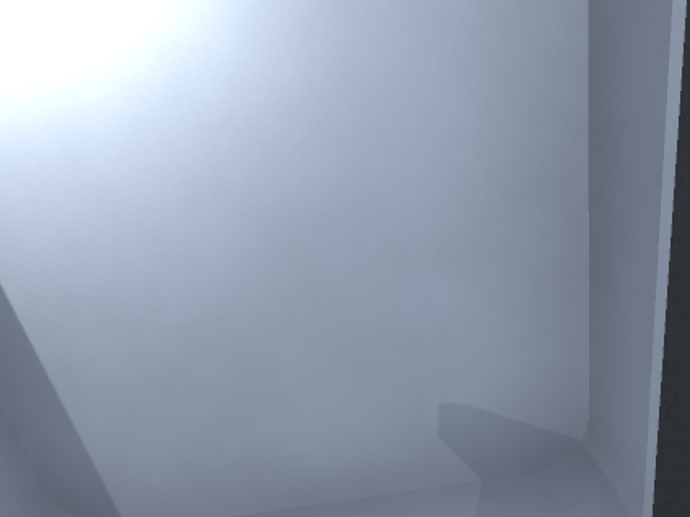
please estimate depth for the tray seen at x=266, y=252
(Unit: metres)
about 0.182 m
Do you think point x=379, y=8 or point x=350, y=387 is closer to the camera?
point x=379, y=8
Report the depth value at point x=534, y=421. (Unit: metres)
about 0.206 m
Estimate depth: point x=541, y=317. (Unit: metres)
about 0.189 m
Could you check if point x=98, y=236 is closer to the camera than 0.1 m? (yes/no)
no
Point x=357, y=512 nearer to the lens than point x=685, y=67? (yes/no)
no
